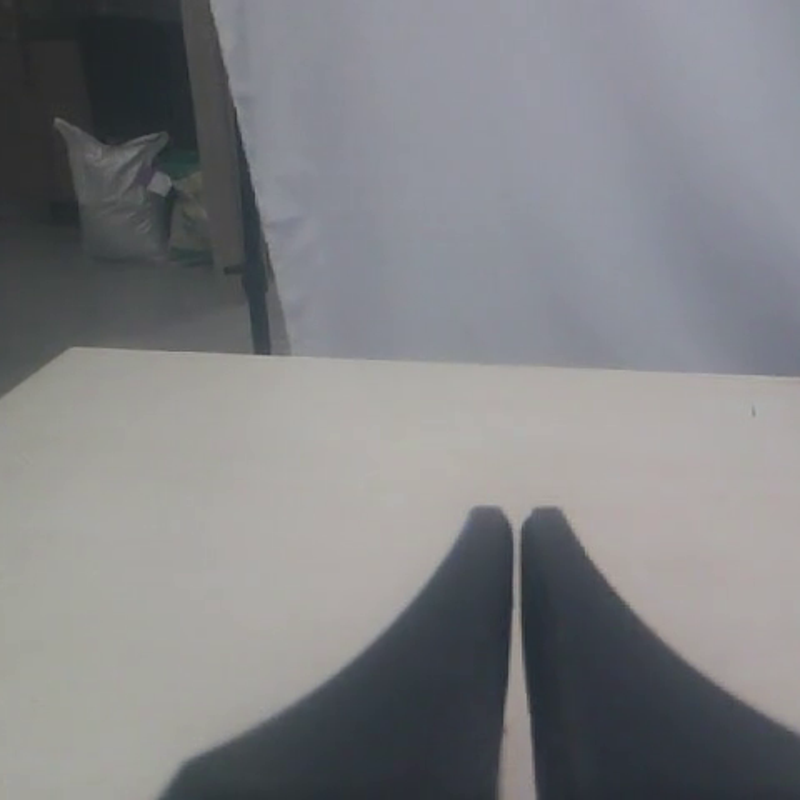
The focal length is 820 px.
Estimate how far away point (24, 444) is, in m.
0.587
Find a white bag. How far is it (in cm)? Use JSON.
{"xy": [124, 220], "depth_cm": 307.3}
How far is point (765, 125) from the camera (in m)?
0.907
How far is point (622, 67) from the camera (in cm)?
89.1
